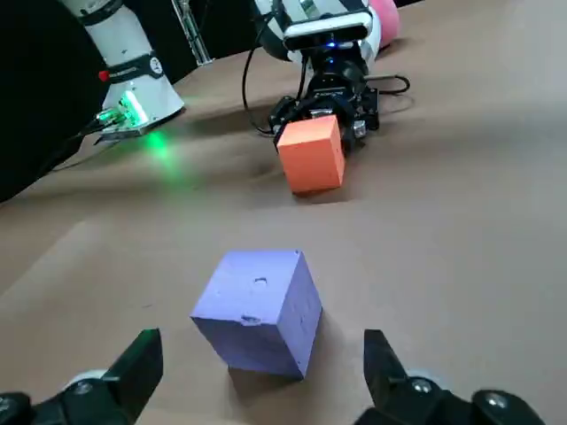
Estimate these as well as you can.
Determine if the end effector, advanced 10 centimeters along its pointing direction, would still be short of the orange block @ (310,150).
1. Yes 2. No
1.
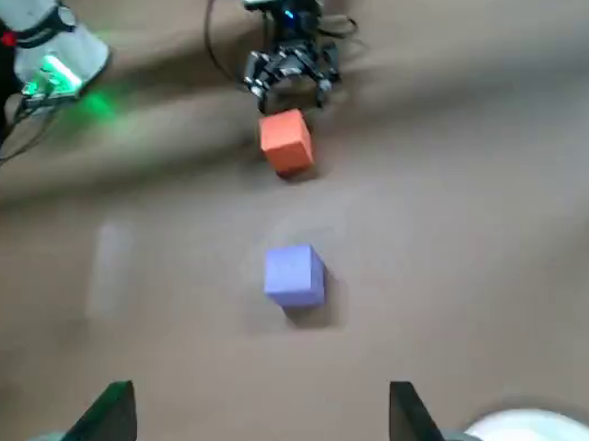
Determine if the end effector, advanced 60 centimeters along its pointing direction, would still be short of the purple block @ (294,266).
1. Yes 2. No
2.
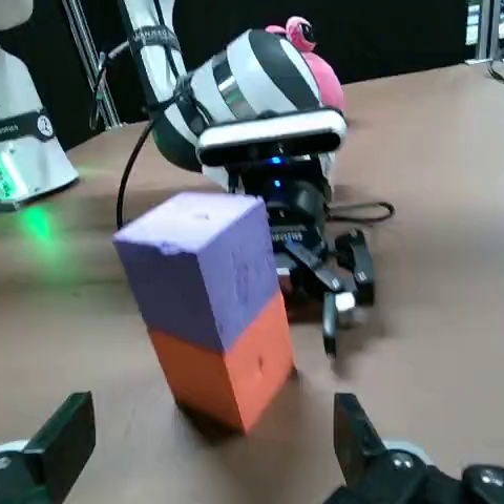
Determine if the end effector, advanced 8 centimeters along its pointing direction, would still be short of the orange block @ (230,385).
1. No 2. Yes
1.
